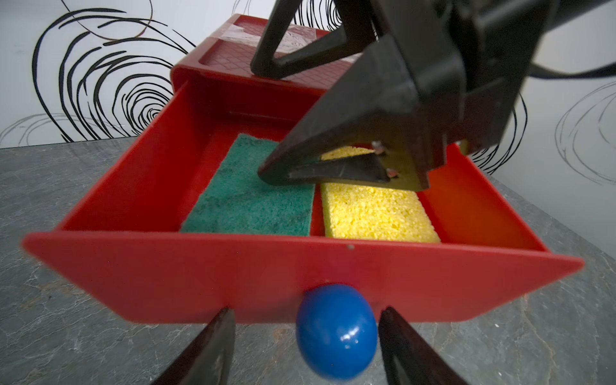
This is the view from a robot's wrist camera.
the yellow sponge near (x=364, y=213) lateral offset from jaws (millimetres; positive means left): -36
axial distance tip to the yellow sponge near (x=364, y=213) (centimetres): 5
